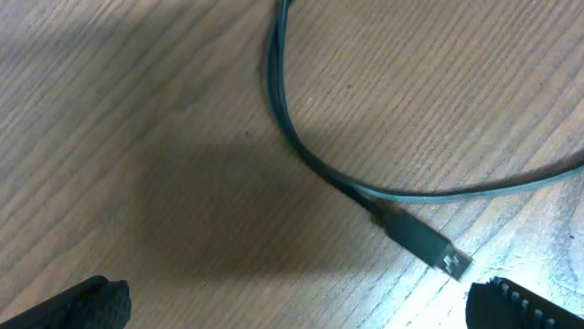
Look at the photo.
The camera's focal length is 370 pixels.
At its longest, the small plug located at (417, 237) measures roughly five centimetres.
